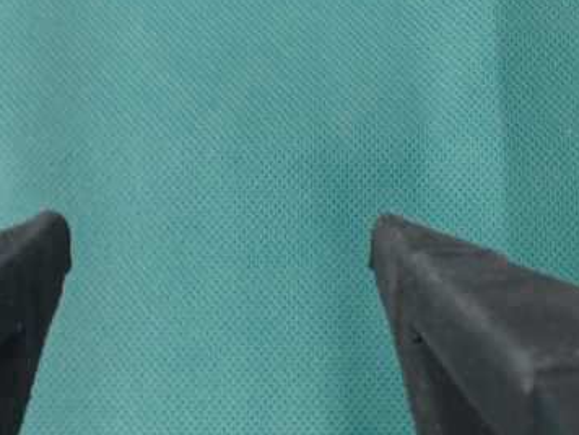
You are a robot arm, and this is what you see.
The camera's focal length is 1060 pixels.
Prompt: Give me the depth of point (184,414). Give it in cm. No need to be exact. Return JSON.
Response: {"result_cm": 22}

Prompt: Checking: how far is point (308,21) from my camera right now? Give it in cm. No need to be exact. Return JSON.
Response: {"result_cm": 24}

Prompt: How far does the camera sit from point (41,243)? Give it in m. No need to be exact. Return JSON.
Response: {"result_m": 0.14}

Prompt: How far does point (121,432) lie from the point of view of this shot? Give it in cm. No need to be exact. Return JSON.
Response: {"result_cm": 22}

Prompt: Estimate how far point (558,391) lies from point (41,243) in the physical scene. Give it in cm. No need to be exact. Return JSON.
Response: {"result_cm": 7}

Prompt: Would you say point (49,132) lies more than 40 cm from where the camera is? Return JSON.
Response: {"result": false}

